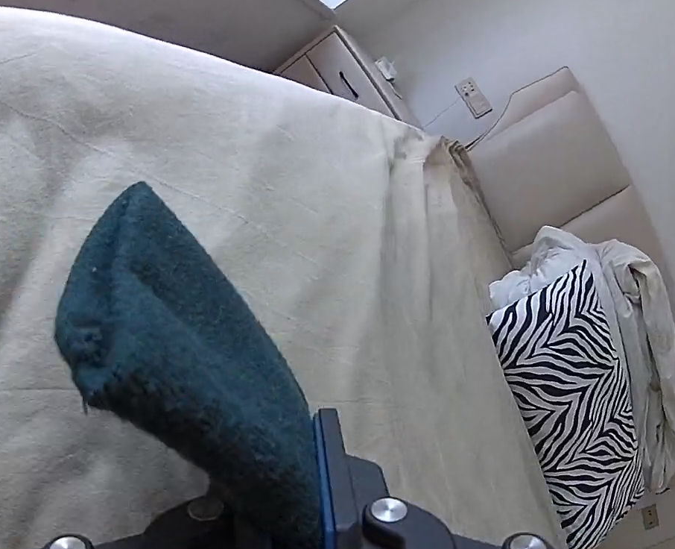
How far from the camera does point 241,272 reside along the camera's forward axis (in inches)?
9.32

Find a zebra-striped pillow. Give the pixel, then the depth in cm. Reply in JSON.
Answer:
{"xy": [562, 403], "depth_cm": 75.5}

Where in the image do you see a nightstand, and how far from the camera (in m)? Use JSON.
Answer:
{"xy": [338, 68], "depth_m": 1.546}

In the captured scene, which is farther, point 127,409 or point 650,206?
point 650,206

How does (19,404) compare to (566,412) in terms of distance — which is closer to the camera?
(19,404)

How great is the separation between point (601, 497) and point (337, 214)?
828 mm

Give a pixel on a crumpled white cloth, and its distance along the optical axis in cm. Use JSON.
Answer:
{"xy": [645, 322], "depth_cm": 87.2}

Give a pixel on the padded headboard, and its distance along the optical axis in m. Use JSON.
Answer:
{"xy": [554, 157], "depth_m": 1.569}

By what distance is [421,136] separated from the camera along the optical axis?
1064 millimetres

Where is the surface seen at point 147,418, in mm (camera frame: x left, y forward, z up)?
(29, 62, -22)

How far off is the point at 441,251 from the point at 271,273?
0.46 metres

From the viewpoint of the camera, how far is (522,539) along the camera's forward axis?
68mm

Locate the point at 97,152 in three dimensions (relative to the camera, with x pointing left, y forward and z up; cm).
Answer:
(11.2, 18.9, 5.9)

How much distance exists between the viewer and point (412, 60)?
1.78m

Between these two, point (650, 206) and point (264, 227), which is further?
point (650, 206)

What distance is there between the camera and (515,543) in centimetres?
6.7

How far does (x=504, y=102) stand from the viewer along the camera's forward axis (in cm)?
167.6

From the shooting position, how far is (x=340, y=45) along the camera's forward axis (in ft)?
5.03

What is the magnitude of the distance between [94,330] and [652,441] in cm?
121.2

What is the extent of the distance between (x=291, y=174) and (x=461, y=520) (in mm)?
324

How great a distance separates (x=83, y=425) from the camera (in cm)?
12.8
